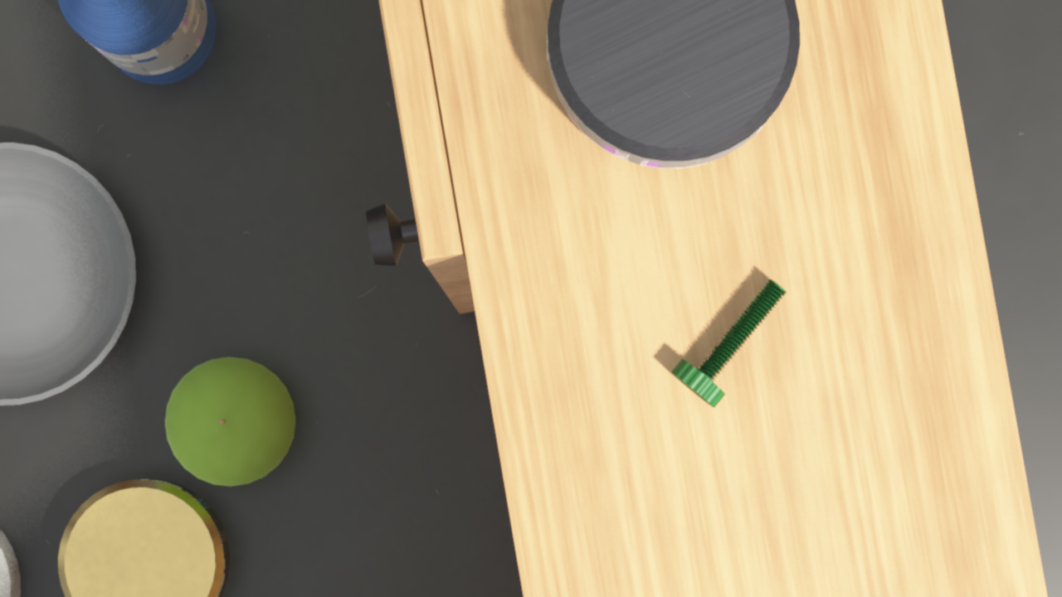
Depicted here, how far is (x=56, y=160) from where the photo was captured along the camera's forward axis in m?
1.390

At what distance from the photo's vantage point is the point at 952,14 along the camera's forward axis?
142.5 cm

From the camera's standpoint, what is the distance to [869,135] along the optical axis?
3.071 feet

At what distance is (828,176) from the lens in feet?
3.069

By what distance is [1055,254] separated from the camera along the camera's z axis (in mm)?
1419

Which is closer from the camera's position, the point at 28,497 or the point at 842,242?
the point at 842,242

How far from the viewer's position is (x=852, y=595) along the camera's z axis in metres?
0.929

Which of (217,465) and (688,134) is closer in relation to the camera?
(688,134)

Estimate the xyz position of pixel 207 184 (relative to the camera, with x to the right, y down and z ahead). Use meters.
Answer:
(-0.170, -0.060, 1.421)

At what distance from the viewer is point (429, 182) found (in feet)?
3.069

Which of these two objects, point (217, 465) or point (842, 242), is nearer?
point (842, 242)

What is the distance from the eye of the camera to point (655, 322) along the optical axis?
36.74 inches

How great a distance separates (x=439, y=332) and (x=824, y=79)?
0.512 metres

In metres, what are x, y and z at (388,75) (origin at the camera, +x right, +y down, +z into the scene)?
(-0.075, -0.117, 1.423)

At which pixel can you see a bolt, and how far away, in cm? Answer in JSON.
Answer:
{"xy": [728, 347], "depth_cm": 92.0}

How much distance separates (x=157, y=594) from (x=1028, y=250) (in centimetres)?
48.7

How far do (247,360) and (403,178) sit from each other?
0.129 m

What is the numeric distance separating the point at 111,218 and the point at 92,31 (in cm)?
14.8
